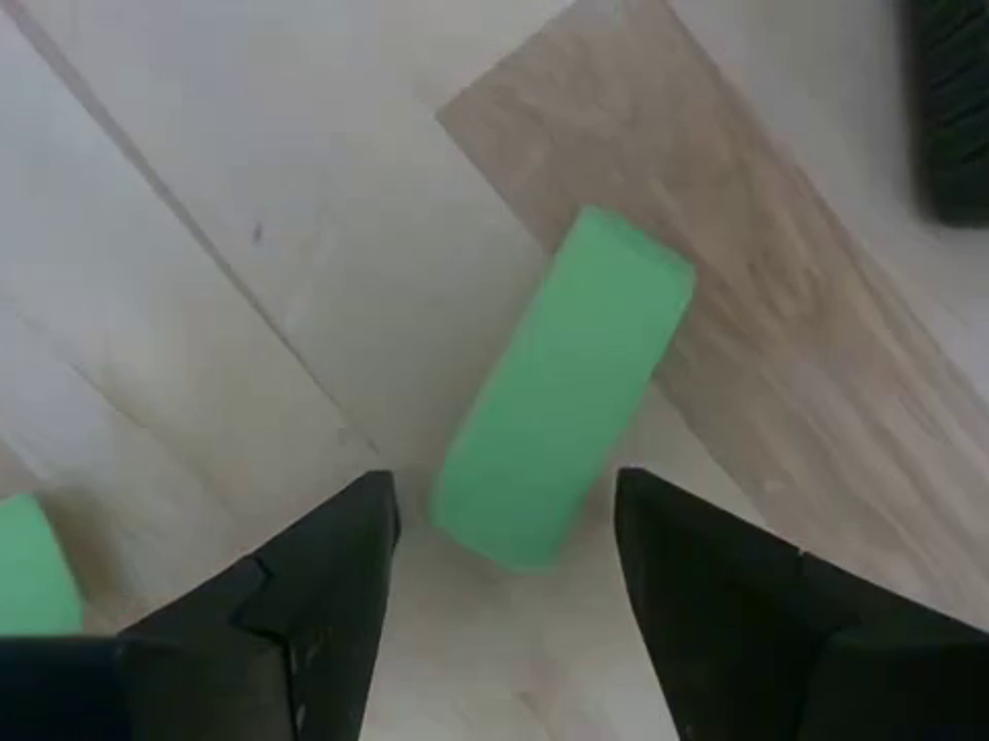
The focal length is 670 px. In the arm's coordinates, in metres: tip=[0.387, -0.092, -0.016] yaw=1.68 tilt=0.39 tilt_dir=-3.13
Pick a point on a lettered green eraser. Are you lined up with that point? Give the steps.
Lettered green eraser: pixel (557, 402)
Spot straight below the gripper: (511, 493)
Gap right in the image ≈ 0.006 m
Gap up in the image ≈ 0.014 m
Image right, in the arm's axes = (cos(yaw), sin(yaw)) = (cos(1.68), sin(1.68)) = (-0.109, 0.994)
Image up, in the arm's axes = (-sin(yaw), cos(yaw)) = (-0.994, -0.109)
Move = gap right * image right + gap up * image up = 0.006 * (-0.109, 0.994) + 0.014 * (-0.994, -0.109) = (-0.015, 0.004) m
Goal = tip + move = (0.387, -0.092) + (-0.015, 0.004) = (0.372, -0.088) m
Length of the move = sqrt((-0.015)^2 + 0.004^2) = 0.016 m
Lined up (within 0.02 m)? 0.016 < 0.02, so yes
